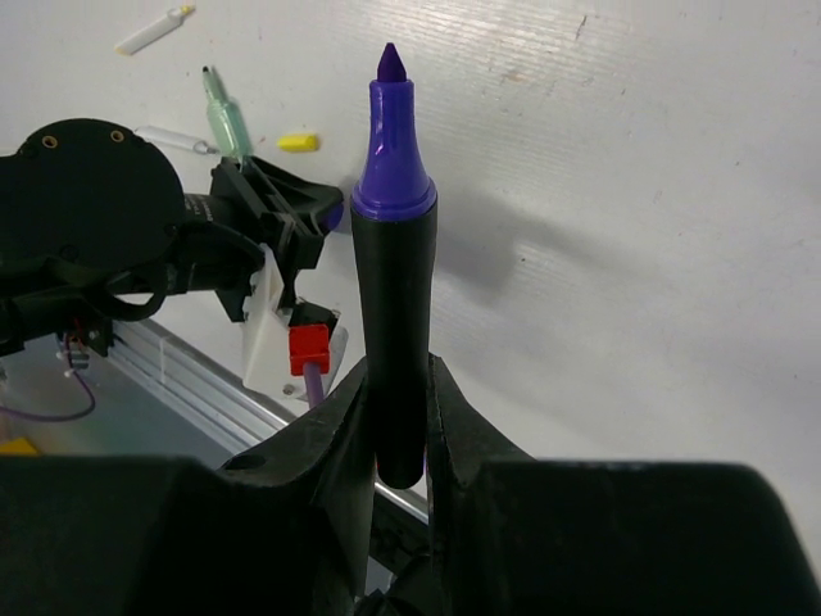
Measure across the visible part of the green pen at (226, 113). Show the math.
Actual span ≈ 2.8 cm
Edges: (209, 120), (239, 109)
Span in pixels = sqrt((239 - 209)^2 + (120 - 109)^2) = 32 px
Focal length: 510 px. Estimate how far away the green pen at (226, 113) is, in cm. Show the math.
Depth = focal length * actual span / span in pixels = 510 * 2.8 / 32 = 44.6 cm
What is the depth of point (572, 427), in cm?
34.3
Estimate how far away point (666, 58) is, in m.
0.256
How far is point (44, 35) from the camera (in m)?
0.541
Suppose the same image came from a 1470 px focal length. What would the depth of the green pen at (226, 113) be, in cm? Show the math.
Depth = focal length * actual span / span in pixels = 1470 * 2.8 / 32 = 128.6 cm
